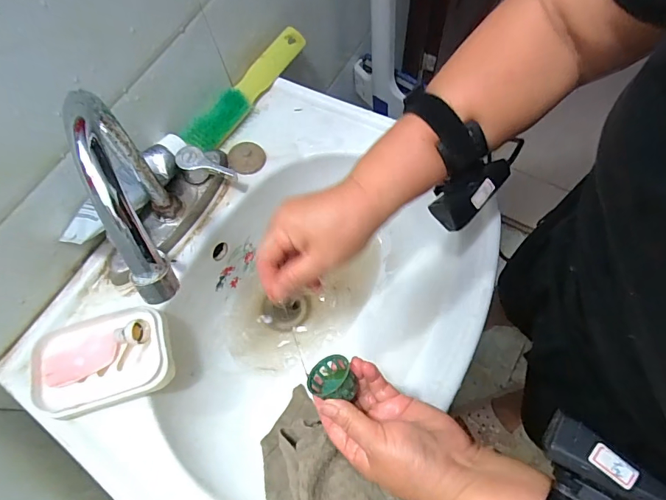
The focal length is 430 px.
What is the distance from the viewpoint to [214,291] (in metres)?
0.520

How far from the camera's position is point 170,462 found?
1.272ft

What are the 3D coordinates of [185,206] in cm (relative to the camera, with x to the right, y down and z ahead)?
(-16.1, -4.8, 46.5)

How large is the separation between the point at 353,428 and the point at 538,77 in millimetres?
285

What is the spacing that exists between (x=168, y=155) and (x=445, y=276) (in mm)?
326

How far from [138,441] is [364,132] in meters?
0.408

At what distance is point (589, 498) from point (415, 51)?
1151 mm

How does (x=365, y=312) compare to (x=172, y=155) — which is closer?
(x=172, y=155)

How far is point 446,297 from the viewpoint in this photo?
1.498ft

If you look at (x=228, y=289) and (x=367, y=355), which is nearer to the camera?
(x=367, y=355)

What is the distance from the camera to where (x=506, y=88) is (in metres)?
0.306

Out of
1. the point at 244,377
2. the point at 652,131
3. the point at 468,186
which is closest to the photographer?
the point at 652,131

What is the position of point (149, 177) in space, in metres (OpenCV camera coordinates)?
(-0.169, -0.067, 0.393)

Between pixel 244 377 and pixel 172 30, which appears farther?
pixel 244 377

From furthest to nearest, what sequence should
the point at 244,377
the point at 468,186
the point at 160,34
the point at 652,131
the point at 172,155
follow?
1. the point at 244,377
2. the point at 172,155
3. the point at 160,34
4. the point at 468,186
5. the point at 652,131

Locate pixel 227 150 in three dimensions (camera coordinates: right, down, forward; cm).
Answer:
(-12.7, -11.9, 51.4)

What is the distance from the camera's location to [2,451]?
38.1 cm

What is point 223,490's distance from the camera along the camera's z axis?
0.390m

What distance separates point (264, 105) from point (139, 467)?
1.382ft

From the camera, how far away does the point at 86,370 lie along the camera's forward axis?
1.293ft

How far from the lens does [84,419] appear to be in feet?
1.290

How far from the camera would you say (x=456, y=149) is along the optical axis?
320mm

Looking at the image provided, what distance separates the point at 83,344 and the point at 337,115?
0.374m
